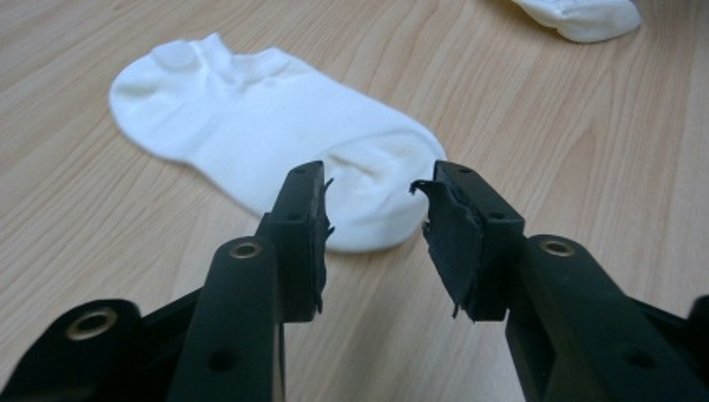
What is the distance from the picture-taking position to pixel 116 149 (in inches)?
6.88

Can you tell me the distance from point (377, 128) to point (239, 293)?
12.9cm

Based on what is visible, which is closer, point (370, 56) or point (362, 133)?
point (362, 133)

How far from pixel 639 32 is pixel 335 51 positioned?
0.596 ft

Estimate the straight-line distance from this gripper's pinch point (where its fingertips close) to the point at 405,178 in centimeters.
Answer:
5.0

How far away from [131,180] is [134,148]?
0.019 m

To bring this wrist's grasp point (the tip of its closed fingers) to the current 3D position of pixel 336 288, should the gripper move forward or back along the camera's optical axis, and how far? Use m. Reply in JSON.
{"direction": "forward", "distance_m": 0.025}

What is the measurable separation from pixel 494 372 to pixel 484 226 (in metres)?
0.071

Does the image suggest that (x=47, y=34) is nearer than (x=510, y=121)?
No

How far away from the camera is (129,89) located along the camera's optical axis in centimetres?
19.3

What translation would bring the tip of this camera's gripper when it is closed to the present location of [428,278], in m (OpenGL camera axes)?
(0.018, -0.023, -0.026)

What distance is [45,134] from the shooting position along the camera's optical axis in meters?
0.181

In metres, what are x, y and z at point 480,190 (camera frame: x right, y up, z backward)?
(0.031, 0.002, -0.089)

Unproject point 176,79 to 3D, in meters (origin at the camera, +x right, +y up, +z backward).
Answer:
(-0.095, 0.065, -0.193)

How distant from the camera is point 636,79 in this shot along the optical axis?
0.193 metres

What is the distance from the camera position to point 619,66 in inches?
7.82

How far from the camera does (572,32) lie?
20.7 centimetres

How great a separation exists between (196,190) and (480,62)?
164mm

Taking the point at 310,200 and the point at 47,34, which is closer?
the point at 310,200

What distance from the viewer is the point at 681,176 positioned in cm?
16.0

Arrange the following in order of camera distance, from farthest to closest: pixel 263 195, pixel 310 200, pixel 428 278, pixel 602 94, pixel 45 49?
pixel 45 49
pixel 602 94
pixel 263 195
pixel 428 278
pixel 310 200

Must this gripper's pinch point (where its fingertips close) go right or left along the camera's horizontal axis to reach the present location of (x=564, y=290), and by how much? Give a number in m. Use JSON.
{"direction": "right", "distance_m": 0.025}

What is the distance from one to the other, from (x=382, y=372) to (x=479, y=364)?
3.3cm

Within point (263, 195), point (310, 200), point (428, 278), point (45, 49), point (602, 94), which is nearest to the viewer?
point (310, 200)

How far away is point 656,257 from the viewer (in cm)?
14.1

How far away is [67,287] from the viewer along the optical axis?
0.459 ft

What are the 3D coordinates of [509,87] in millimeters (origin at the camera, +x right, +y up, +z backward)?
(83, 60, -192)
